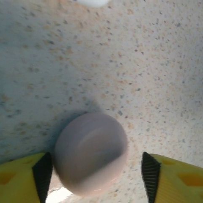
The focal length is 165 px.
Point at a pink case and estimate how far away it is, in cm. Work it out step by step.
Pixel: (90, 152)
Opposite edges: (63, 184), (117, 121)
Apparent span = sqrt((117 - 63)**2 + (184 - 121)**2) = 83 px
Physical span ~ 4.9 cm
Depth = focal length * physical span / apparent span = 165 * 4.9 / 83 = 9.7 cm
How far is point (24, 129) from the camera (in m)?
0.087
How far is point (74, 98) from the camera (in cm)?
10.4
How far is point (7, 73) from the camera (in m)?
0.081
